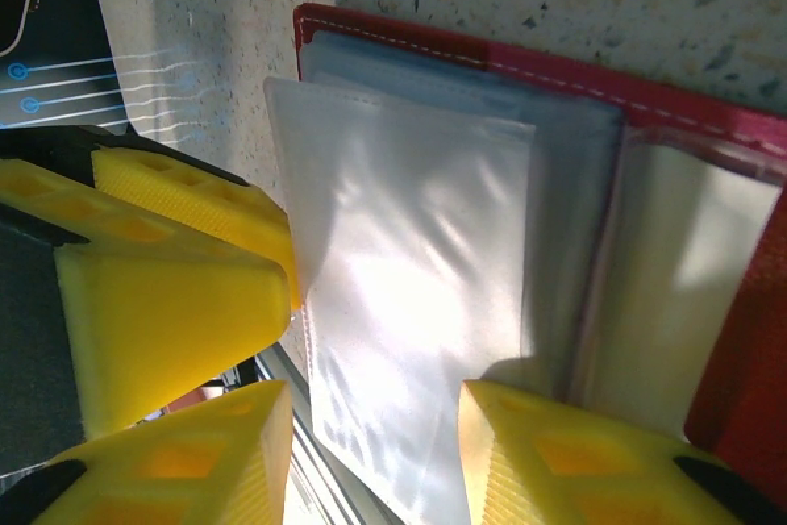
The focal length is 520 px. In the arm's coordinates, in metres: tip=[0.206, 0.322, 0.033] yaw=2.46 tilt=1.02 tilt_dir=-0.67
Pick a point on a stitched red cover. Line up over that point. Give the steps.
Stitched red cover: pixel (738, 412)
Where the gripper would land: (434, 376)
Error right in the picture ≈ 0.043 m
Error up in the picture ≈ 0.025 m, ignoring height (the point only appears below the landing spot because of the viewpoint)
Picture right, in the arm's axes = (cos(yaw), sin(yaw)) = (cos(2.46), sin(2.46)) = (-0.777, 0.630)
Picture up, in the arm's axes = (-sin(yaw), cos(yaw)) = (-0.630, -0.777)
Move = error right * picture right + error up * picture up = 0.043 * (-0.777, 0.630) + 0.025 * (-0.630, -0.777) = (-0.049, 0.008) m
Target = tip + move = (0.206, 0.322) + (-0.049, 0.008) = (0.157, 0.330) m
Length of the move = sqrt((-0.049)^2 + 0.008^2) = 0.050 m
Lined up before the move (within 0.02 m)? 0.050 >= 0.02, so no
